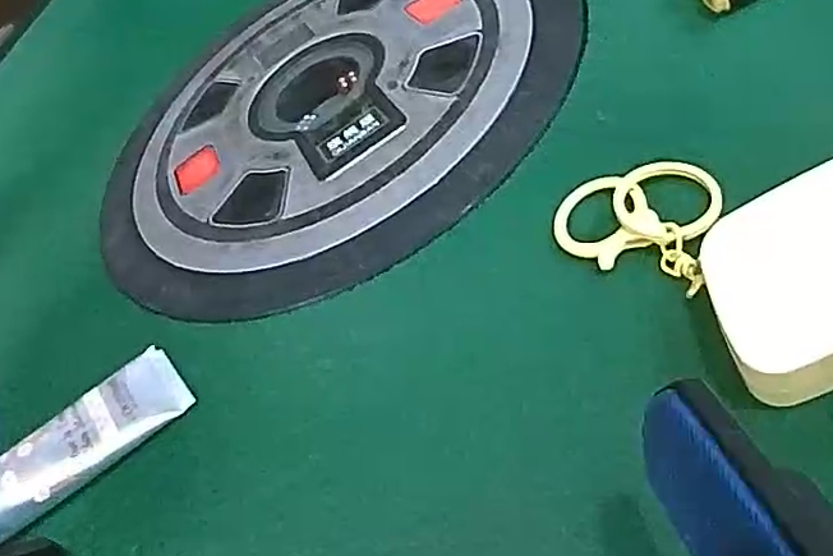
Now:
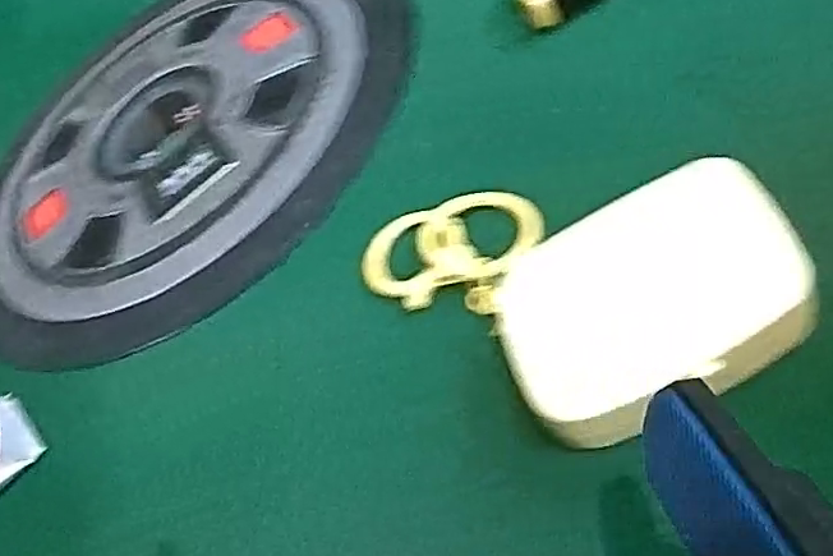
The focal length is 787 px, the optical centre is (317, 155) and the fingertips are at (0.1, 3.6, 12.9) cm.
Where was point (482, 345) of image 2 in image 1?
[673, 306]
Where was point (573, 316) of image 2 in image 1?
[768, 276]
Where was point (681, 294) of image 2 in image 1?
out of view
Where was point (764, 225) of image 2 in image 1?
out of view
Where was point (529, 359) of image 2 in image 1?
[730, 315]
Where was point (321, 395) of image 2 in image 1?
[505, 351]
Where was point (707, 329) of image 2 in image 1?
out of view
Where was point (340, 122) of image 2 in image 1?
[514, 91]
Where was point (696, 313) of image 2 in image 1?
out of view
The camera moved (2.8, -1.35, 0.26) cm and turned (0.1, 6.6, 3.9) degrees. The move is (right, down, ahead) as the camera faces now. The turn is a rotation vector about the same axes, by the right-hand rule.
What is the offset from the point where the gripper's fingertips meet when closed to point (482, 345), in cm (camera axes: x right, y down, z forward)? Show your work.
Same point in image 1: (673, 306)
Lens distortion: too large to triangulate
Estimated depth ≈ 18.5 cm
Right of the camera ≈ 4.0 cm
Down from the camera ≈ 4.6 cm
From the fingertips = (right, down, depth) - fingertips = (4.0, 4.6, 18.5) - (0.1, 3.6, 12.9) = (3.9, 1.0, 5.6) cm
Between the fingers? no
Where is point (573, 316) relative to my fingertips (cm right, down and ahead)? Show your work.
Same point in image 1: (768, 276)
Lens distortion: too large to triangulate
Estimated depth ≈ 15.5 cm
Right of the camera ≈ 5.3 cm
Down from the camera ≈ 3.3 cm
From the fingertips = (right, down, depth) - fingertips = (5.3, 3.3, 15.5) - (0.1, 3.6, 12.9) = (5.2, -0.3, 2.6) cm
Between the fingers? no
